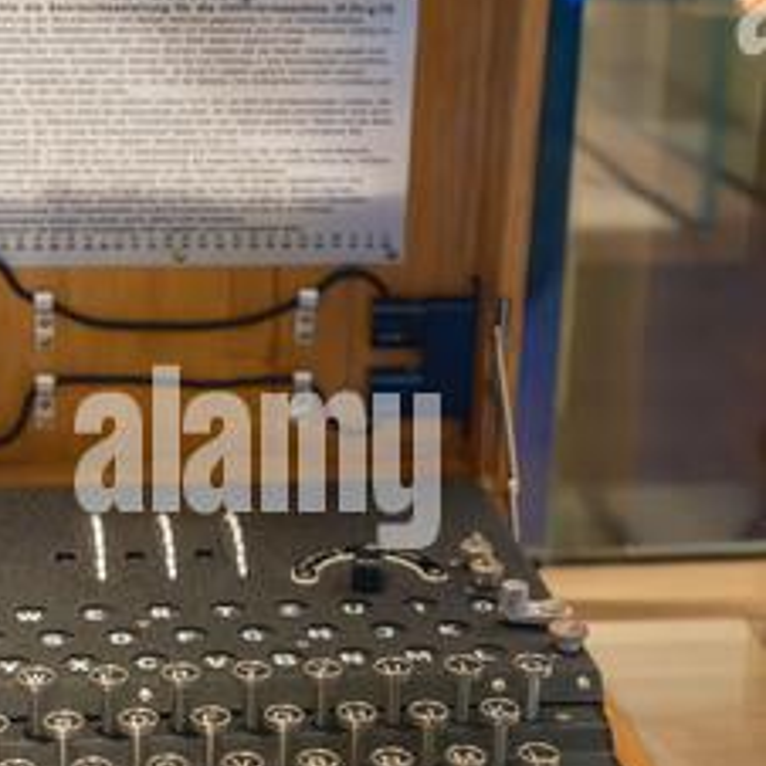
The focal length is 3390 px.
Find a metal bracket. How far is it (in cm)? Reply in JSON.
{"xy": [506, 415], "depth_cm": 130.7}
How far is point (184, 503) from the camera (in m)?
1.29
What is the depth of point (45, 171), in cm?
129.2
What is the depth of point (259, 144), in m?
1.30
